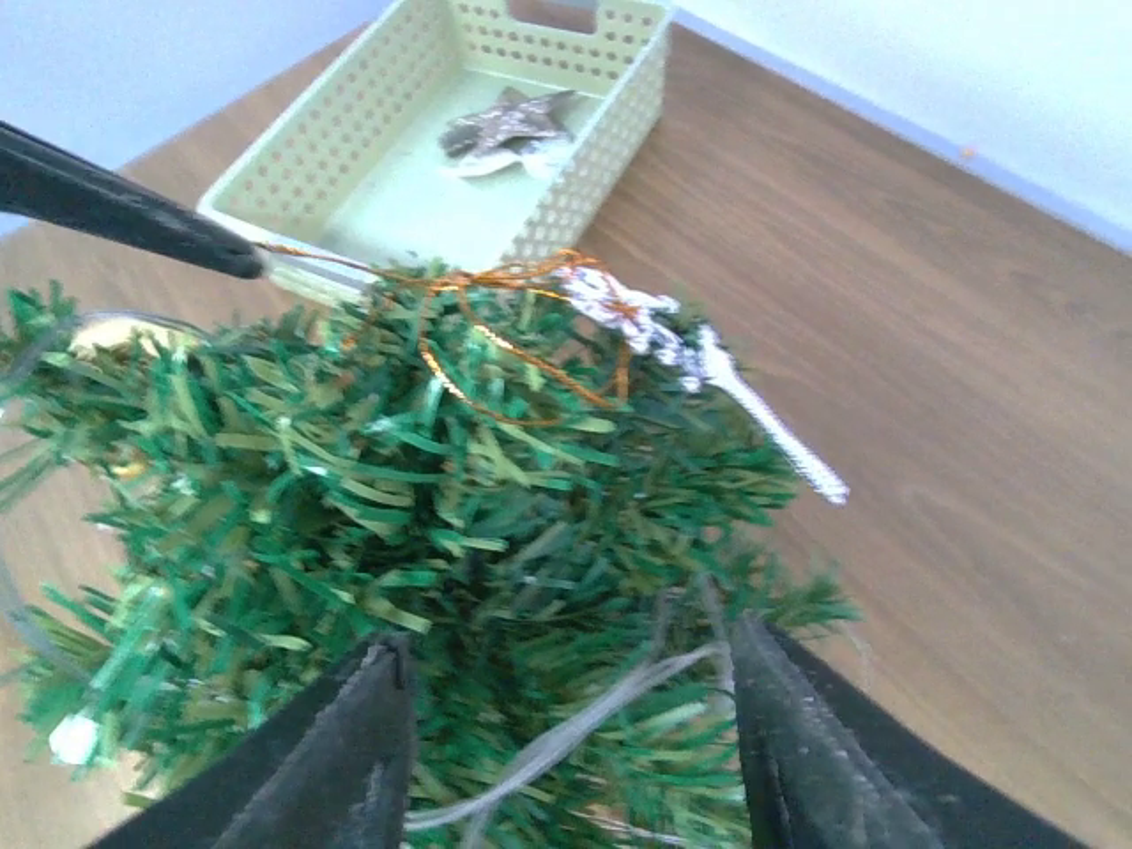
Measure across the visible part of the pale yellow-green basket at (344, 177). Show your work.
Real size ≈ 26.8 cm
Edge pixels: (264, 135), (646, 135)
Size in the image = 646 − 264 = 382 px
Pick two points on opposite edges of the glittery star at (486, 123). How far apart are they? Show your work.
Real size ≈ 9.2 cm
Edge pixels: (442, 134), (556, 108)
Size in the image = √((556 − 442)² + (134 − 108)²) = 117 px
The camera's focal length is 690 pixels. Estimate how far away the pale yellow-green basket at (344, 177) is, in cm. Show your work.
Depth = focal length × real size ÷ size in the image = 690 × 26.8 ÷ 382 = 48.4 cm
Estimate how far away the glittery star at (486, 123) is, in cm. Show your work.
Depth = focal length × real size ÷ size in the image = 690 × 9.2 ÷ 117 = 54.3 cm
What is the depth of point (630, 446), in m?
0.176
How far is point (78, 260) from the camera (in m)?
0.550
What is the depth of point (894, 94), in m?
0.532
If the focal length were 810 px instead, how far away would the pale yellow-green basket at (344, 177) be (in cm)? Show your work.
Depth = focal length × real size ÷ size in the image = 810 × 26.8 ÷ 382 = 56.8 cm
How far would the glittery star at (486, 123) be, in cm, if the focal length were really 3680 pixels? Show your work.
Depth = focal length × real size ÷ size in the image = 3680 × 9.2 ÷ 117 = 289.4 cm
